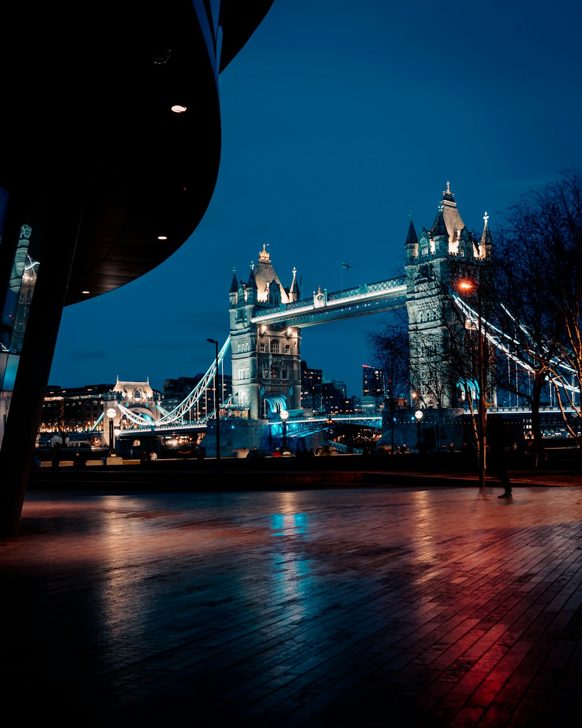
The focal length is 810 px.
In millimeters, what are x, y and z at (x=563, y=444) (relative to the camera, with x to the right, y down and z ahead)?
(23097, 6793, 68438)

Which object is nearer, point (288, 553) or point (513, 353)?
point (288, 553)

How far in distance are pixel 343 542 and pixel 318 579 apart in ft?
8.40

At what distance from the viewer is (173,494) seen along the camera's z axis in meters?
21.3

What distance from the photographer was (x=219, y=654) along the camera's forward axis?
5.13 m

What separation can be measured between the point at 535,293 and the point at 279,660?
84.0ft

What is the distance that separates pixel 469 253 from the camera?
38.5 meters

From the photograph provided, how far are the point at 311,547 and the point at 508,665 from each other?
5309 mm

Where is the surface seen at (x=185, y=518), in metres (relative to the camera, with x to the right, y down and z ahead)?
(-1.82, 2.67, 13.98)

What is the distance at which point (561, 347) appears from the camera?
83.5 feet

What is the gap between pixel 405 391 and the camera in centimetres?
7031

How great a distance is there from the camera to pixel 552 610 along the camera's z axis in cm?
619

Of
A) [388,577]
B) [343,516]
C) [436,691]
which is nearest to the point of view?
[436,691]

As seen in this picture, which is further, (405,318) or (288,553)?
(405,318)

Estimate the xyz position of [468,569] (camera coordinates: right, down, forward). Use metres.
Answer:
(1.77, 2.04, 8.03)

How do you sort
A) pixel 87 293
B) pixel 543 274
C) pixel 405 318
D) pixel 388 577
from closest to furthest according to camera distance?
pixel 388 577, pixel 87 293, pixel 543 274, pixel 405 318

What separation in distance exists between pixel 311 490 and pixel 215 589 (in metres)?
14.4

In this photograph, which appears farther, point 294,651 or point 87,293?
point 87,293

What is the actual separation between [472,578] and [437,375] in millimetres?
55106

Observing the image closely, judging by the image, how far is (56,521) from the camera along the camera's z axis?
45.5 feet

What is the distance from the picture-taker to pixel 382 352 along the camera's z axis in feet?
190

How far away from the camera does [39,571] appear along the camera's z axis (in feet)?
27.6

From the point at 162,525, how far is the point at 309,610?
6811 millimetres
